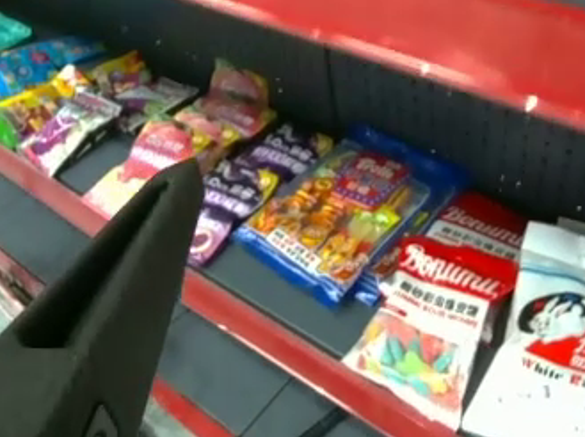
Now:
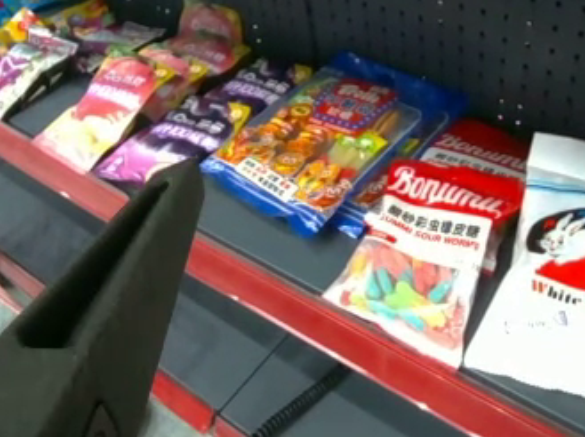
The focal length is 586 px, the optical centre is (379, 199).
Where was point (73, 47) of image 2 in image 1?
[117, 108]
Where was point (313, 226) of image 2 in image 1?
[335, 296]
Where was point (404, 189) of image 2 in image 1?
[414, 265]
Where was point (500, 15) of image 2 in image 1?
[502, 109]
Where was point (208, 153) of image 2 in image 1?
[241, 220]
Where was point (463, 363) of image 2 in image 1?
[461, 426]
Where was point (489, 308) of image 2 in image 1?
[484, 378]
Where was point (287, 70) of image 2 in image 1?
[310, 137]
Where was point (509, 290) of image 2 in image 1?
[501, 364]
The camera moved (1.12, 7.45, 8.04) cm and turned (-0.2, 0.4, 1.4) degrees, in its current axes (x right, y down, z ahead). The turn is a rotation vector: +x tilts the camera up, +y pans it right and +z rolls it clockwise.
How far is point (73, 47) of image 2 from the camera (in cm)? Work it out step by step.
In image 1: (117, 108)
Lens distortion: small
With the camera's turn undone = (117, 108) rotated by (0.2, -0.4, -1.4) degrees = (110, 112)
Disparity in y = 112 − 47 = 65 px
Pixels from centre = 112 − 199 = -87 px
Depth = (focal length × move down − pixels from centre × move ahead) / disparity = (586 × 7.45 − (-87) × 8.04) / 65 = (4365.7 − (-699.48)) / 65 = 5065.18 / 65 = 77.9 cm
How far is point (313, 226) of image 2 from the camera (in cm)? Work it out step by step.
In image 1: (335, 296)
Lens distortion: small
With the camera's turn undone = (335, 296) rotated by (0.2, -0.4, -1.4) degrees = (333, 295)
Disparity in y = 295 − 226 = 69 px
Pixels from centre = 295 − 199 = 96 px
Depth = (focal length × move down − pixels from centre × move ahead) / disparity = (586 × 7.45 − 96 × 8.04) / 69 = (4365.7 − 771.84) / 69 = 3593.86 / 69 = 52.1 cm
